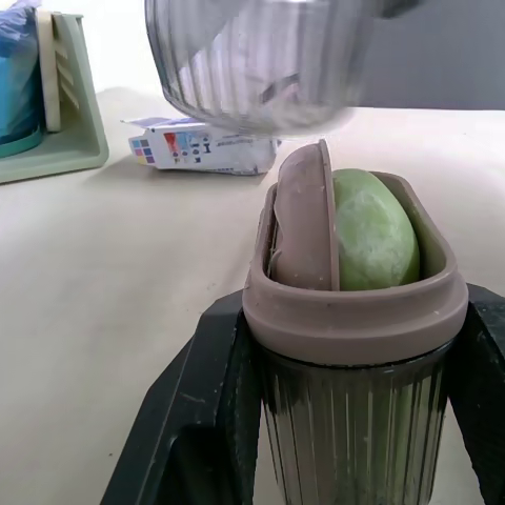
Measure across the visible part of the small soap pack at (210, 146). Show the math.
Actual size ≈ 13.5 cm
Edge pixels: (128, 140), (277, 151)
Size in pixels = √((277 - 128)² + (151 - 140)²) = 149 px
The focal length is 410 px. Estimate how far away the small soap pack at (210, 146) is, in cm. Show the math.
Depth = focal length · actual size / size in pixels = 410 · 13.5 / 149 = 37.1 cm
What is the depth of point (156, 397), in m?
0.061
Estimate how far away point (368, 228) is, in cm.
7.2
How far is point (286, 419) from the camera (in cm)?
7.7
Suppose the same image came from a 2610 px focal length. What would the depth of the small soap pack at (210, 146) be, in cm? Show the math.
Depth = focal length · actual size / size in pixels = 2610 · 13.5 / 149 = 236.5 cm
